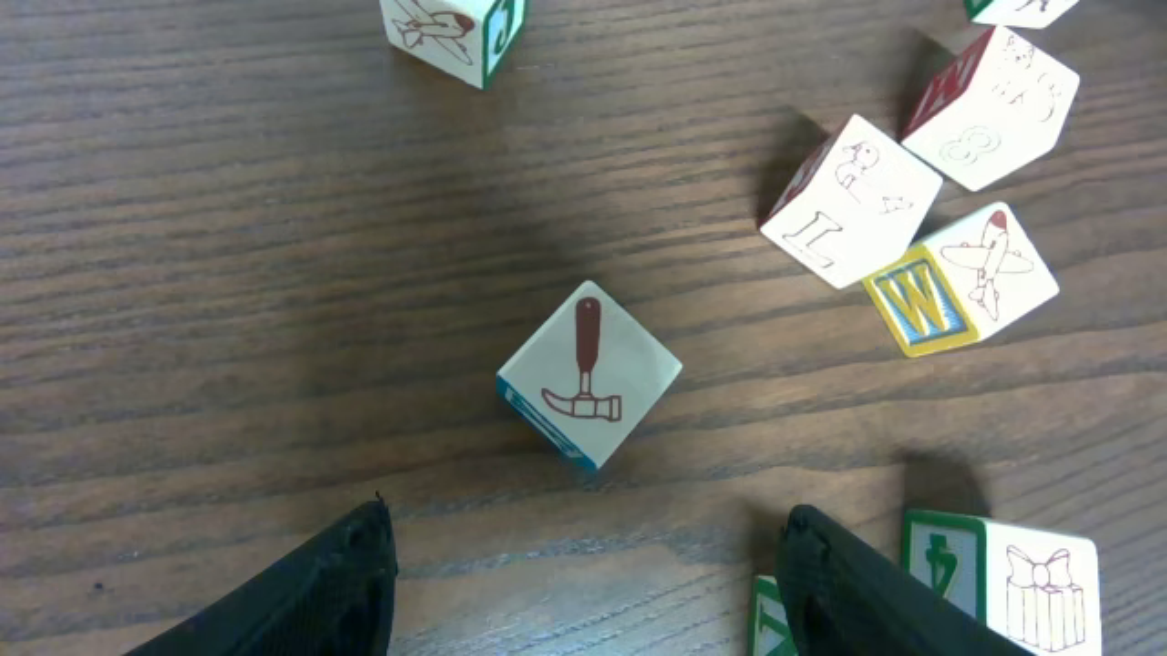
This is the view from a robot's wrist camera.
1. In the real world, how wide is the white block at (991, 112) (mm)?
42 millimeters
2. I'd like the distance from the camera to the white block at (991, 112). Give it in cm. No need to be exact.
17 centimeters
